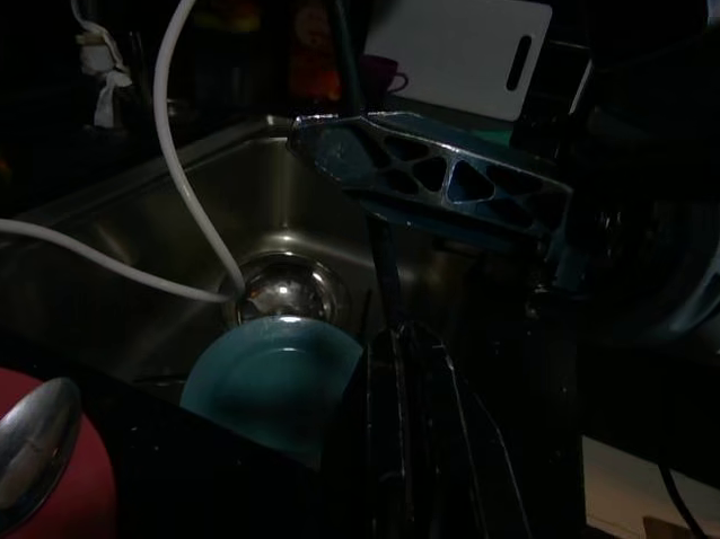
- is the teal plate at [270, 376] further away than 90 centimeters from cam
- No
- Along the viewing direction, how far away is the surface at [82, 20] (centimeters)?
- Roughly 42.7 centimeters
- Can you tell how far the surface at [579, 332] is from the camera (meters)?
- Roughly 0.116 meters
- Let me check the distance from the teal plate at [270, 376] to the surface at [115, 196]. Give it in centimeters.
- Roughly 23.7 centimeters
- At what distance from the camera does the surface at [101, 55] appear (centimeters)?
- Roughly 43.7 centimeters
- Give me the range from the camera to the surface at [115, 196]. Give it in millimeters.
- Roughly 449 millimeters
